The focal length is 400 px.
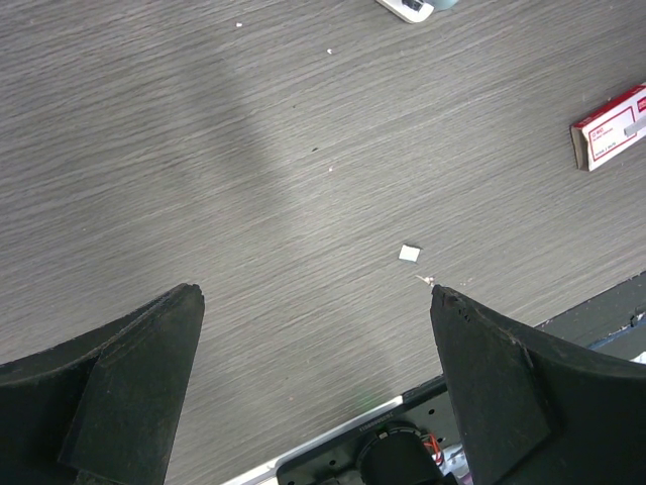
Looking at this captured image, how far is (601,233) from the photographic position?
0.361 metres

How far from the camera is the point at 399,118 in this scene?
0.272 m

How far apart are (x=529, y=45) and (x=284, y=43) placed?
0.178 meters

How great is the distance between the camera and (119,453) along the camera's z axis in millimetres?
88

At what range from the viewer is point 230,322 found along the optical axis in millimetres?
287

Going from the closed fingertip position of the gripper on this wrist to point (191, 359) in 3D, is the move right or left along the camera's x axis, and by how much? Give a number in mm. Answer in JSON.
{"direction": "left", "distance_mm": 43}

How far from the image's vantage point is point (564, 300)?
0.377 metres

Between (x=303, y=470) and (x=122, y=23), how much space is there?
35.9 cm

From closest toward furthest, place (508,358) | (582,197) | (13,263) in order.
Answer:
(508,358) < (13,263) < (582,197)

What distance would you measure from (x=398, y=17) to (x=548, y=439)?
252mm

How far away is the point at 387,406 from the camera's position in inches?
14.10

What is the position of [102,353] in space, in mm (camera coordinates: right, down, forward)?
(-47, 23, 83)

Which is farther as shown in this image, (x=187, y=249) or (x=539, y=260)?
(x=539, y=260)

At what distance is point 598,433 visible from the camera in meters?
0.061

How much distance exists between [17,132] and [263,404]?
0.811ft

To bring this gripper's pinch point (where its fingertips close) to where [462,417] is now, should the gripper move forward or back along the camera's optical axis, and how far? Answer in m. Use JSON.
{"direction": "back", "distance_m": 0.033}

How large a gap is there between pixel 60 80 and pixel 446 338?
0.233 m

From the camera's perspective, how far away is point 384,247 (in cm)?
30.1

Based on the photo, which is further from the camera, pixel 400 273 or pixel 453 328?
pixel 400 273

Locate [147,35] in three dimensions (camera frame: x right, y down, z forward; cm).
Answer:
(-9.7, -11.5, 21.6)

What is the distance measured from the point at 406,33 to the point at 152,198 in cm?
19.2

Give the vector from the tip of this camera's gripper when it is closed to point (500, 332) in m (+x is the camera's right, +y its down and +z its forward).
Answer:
(0.046, 0.003, -0.054)

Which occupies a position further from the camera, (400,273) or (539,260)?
(539,260)

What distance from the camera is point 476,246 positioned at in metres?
0.326

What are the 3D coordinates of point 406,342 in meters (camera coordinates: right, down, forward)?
(0.070, 0.083, 0.338)

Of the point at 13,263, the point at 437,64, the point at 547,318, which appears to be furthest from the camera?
the point at 547,318

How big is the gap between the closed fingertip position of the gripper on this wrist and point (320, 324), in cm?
16.5
